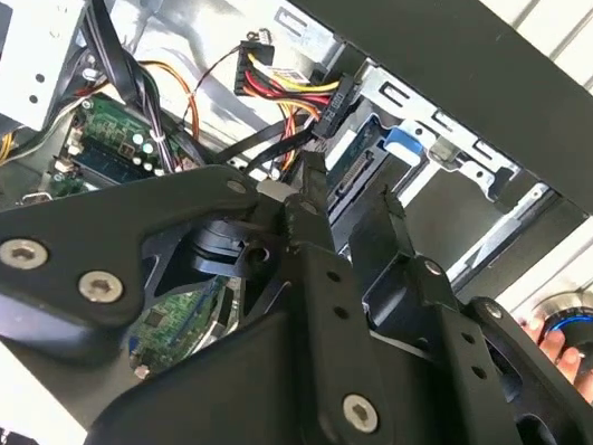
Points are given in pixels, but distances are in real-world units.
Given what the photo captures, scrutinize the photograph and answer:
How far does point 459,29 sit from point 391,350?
0.391ft

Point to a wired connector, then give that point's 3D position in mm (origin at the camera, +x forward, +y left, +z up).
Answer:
(331, 102), at (160, -13, 43)

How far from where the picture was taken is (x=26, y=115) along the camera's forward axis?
18.8 centimetres

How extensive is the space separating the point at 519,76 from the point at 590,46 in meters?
0.221

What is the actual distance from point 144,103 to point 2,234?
217 mm

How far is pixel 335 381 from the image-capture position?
65mm

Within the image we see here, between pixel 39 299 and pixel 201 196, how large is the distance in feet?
0.145

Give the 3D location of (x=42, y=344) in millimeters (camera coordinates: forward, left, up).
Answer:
(63, 36, -17)

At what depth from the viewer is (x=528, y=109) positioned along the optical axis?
6.48 inches

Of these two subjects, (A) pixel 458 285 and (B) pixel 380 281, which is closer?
(B) pixel 380 281

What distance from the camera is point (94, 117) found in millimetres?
340

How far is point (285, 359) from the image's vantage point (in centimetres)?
7.4

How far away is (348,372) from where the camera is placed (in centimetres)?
6.8

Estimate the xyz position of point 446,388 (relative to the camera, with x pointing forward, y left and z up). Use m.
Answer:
(0.080, -0.027, -0.030)

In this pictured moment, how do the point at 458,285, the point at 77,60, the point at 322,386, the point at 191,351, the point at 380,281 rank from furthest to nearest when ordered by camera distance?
the point at 191,351, the point at 77,60, the point at 458,285, the point at 380,281, the point at 322,386

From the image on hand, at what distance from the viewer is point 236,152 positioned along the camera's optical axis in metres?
0.320

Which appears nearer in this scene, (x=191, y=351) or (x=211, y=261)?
(x=211, y=261)

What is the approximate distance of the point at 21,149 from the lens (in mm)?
345
